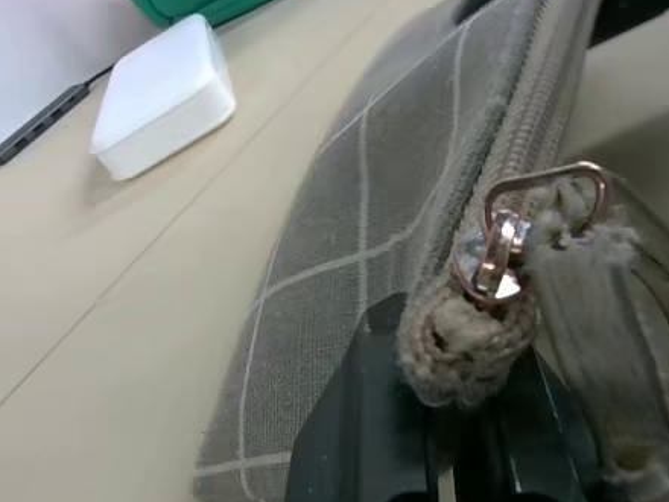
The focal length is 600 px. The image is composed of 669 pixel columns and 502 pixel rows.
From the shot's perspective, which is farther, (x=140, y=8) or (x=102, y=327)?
(x=140, y=8)

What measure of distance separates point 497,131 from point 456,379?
0.039 metres

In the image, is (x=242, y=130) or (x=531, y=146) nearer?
(x=531, y=146)

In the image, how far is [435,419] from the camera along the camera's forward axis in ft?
0.210

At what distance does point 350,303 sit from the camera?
137 mm

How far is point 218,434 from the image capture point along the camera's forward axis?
0.516 feet

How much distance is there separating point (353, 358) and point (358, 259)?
0.073 metres

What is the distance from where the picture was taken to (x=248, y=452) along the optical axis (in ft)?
0.477

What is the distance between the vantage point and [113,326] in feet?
0.866

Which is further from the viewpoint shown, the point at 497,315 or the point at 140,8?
the point at 140,8

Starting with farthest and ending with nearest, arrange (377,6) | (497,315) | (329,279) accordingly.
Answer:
(377,6)
(329,279)
(497,315)

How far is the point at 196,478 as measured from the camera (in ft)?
0.515

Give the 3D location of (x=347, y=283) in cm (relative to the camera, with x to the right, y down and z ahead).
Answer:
(0.3, 0.8, 14.2)

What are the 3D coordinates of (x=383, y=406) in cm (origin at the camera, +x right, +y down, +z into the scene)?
(0.5, 1.7, 6.3)

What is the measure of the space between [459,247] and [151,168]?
346mm

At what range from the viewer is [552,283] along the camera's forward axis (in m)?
0.060

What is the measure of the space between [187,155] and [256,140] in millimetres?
56

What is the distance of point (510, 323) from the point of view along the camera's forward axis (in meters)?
0.062

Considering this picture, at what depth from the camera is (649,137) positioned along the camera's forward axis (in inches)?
6.96

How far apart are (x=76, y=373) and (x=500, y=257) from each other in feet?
0.747

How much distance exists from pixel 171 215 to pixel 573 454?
0.941 feet

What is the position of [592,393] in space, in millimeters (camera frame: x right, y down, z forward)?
(27, 15, 59)

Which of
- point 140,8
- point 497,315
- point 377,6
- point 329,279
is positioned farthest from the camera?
point 140,8
